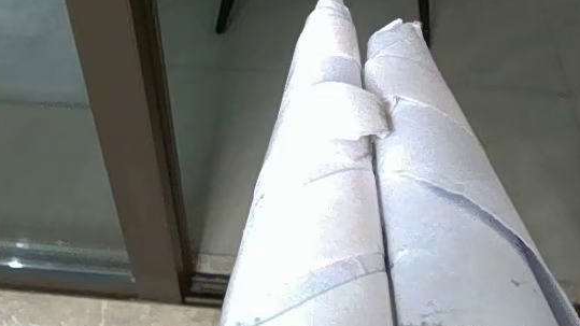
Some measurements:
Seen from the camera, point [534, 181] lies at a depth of 1689 millimetres.
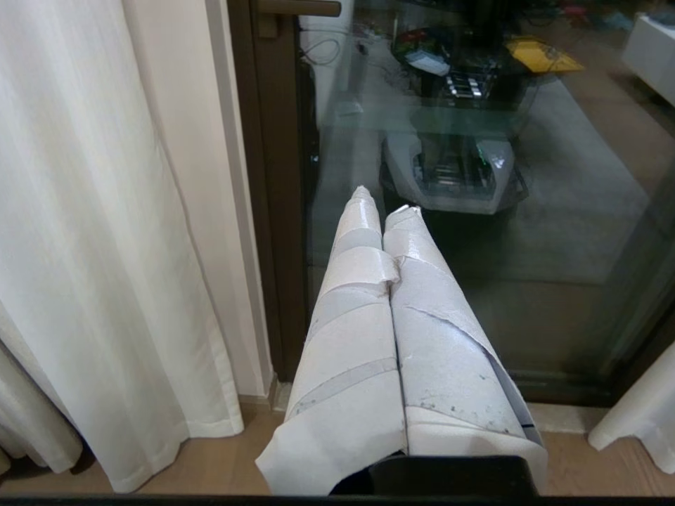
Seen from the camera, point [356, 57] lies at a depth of 793 millimetres.
